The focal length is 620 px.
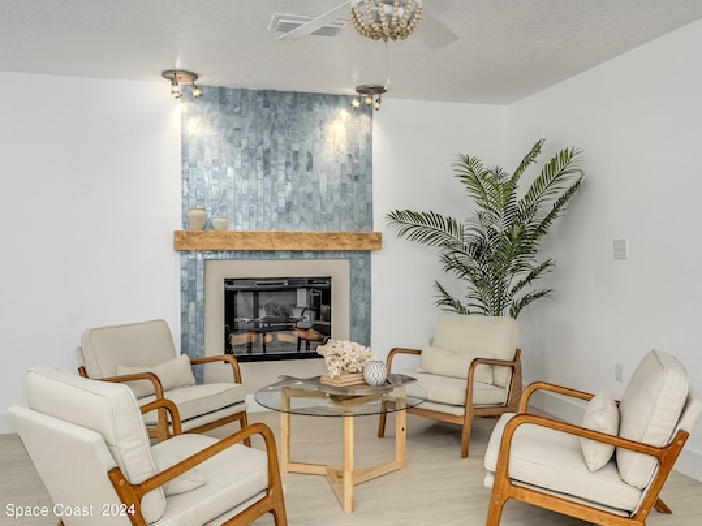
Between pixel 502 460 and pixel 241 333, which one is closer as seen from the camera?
pixel 502 460

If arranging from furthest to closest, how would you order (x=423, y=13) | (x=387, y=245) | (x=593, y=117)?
(x=387, y=245) > (x=593, y=117) > (x=423, y=13)

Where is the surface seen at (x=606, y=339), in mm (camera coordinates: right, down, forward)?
(1881, 561, 4496)

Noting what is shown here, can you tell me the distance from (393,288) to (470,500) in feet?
8.33

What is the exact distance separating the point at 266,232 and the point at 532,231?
7.17 feet

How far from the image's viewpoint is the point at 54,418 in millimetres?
2248

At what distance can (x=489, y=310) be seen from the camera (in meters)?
5.20

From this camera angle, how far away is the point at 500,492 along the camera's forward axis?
2757mm

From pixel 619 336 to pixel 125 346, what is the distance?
3413 millimetres

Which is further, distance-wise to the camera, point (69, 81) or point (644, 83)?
point (69, 81)

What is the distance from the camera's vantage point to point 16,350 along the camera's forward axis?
4778mm

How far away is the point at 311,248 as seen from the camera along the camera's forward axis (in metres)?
5.29

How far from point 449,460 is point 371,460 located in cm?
50

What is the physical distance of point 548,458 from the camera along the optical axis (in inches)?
106

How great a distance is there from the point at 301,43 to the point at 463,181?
6.10 ft

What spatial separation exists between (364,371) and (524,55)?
8.12 feet

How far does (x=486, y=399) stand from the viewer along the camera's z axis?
4119 mm

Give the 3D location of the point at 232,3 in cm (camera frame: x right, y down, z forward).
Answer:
(-65, -142, 338)

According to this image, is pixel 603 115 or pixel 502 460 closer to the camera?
pixel 502 460

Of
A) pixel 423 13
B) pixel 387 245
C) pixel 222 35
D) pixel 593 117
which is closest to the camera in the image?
pixel 423 13

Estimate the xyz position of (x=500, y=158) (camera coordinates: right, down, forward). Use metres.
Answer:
(1.44, -1.01, 5.87)

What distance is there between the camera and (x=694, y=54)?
144 inches

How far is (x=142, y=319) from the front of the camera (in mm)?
5051
